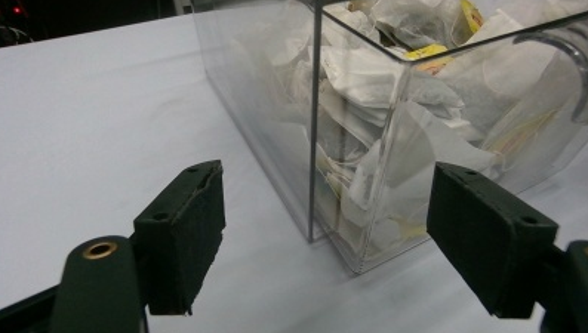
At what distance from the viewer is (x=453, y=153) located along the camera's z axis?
0.328ft

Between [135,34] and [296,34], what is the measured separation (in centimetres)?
32.5

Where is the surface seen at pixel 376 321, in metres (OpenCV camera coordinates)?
(0.034, 0.064, 0.131)

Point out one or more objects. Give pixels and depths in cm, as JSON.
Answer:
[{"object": "box", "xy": [314, 135], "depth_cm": 10.5}]

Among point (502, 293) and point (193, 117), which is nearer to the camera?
point (502, 293)

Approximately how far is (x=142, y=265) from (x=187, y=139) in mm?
165

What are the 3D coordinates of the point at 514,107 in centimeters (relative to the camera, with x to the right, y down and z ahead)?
(7.0, -1.9, 10.1)

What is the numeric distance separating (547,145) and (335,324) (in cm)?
12.5

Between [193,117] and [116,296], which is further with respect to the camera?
[193,117]

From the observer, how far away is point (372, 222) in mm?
109

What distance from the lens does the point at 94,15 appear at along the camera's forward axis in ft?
4.78

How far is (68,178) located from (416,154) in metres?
0.20

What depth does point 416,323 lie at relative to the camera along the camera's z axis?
5.16 inches

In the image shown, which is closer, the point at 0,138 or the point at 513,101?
the point at 513,101

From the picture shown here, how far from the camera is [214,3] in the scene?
0.17m

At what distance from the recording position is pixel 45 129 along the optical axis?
226 mm

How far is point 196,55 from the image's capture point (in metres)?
0.30

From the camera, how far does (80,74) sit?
282 millimetres
